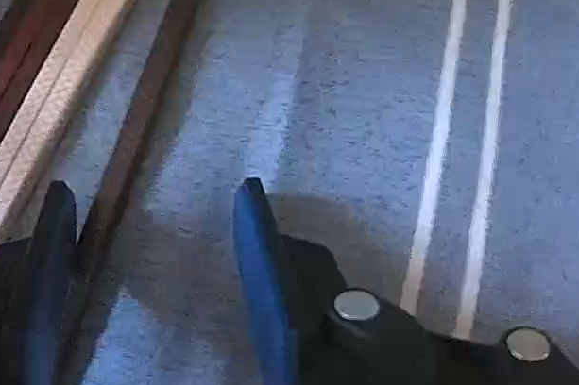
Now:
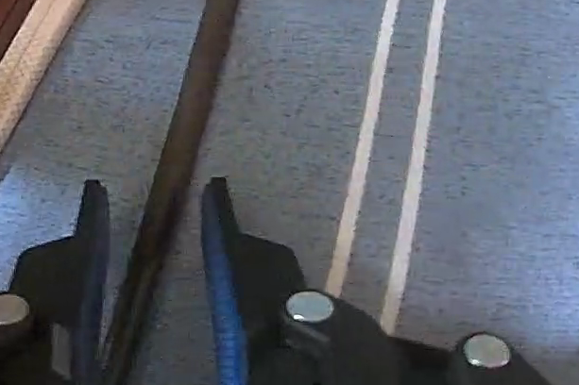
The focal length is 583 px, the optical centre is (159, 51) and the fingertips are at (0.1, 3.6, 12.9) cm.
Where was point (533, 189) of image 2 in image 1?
out of view
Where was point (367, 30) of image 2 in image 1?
[431, 54]
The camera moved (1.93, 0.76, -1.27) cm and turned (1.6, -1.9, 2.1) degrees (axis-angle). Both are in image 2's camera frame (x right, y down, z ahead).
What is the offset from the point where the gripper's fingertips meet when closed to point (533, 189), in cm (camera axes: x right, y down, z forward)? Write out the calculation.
Same point in image 1: out of view, so can't triangulate
Depth ~ 11.4 cm
Right of the camera ~ 8.8 cm
Down from the camera ~ 3.3 cm
From the fingertips = (right, down, depth) - fingertips = (8.8, 3.3, 11.4) - (0.1, 3.6, 12.9) = (8.7, -0.3, -1.5) cm
Is that point where the fingertips would close? no
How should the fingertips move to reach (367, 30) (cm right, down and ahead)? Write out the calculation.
Same point in image 1: (431, 54)
Lens distortion: too large to triangulate
Depth ~ 14.9 cm
Right of the camera ~ 5.6 cm
Down from the camera ~ -0.6 cm
From the fingertips = (right, down, depth) - fingertips = (5.6, -0.6, 14.9) - (0.1, 3.6, 12.9) = (5.5, -4.2, 2.0) cm
Is that point where the fingertips would close? no
